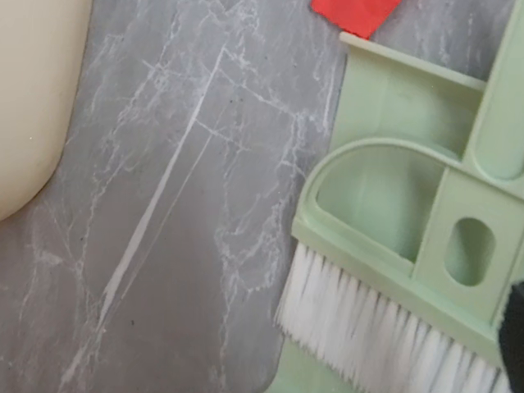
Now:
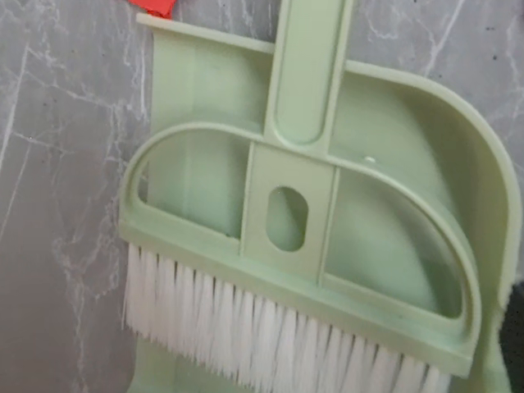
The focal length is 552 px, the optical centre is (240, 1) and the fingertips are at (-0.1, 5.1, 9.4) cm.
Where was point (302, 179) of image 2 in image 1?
[493, 215]
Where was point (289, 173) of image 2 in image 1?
[481, 206]
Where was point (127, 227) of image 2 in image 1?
[301, 226]
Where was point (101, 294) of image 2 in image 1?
[254, 288]
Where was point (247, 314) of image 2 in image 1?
[408, 339]
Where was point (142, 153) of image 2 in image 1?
[329, 159]
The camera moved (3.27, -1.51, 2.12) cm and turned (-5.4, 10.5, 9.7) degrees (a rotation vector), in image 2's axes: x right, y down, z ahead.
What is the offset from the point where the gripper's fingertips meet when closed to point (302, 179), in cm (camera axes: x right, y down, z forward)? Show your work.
Match in image 1: (493, 215)
Lens distortion: small
Without the rotation = (493, 215) rotated by (5.4, -10.5, -9.7) degrees = (399, 112)
Parallax in x = 399 - 302 = 97 px
Pixels from centre = 399 - 240 = 159 px
Depth = (focal length · move right - pixels from centre · move ahead) / parallax = (552 · 3.27 - 159 · 2.12) / 97 = (1805.04 - 337.08) / 97 = 1467.96 / 97 = 15.1 cm
Right of the camera ≈ 1.7 cm
Down from the camera ≈ 4.6 cm
From the fingertips = (right, down, depth) - fingertips = (1.7, 4.6, 15.1) - (-0.1, 5.1, 9.4) = (1.8, -0.5, 5.7) cm
Between the fingers? no
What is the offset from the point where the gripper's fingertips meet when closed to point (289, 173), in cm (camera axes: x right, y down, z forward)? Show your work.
Match in image 1: (481, 206)
Lens distortion: small
Without the rotation = (481, 206) rotated by (5.4, -10.5, -9.7) degrees = (388, 107)
Parallax in x = 388 - 289 = 99 px
Pixels from centre = 388 - 240 = 148 px
Depth = (focal length · move right - pixels from centre · move ahead) / parallax = (552 · 3.27 - 148 · 2.12) / 99 = (1805.04 - 313.76) / 99 = 1491.28 / 99 = 15.1 cm
Right of the camera ≈ 1.4 cm
Down from the camera ≈ 4.4 cm
From the fingertips = (right, down, depth) - fingertips = (1.4, 4.4, 15.1) - (-0.1, 5.1, 9.4) = (1.5, -0.7, 5.7) cm
Between the fingers? no
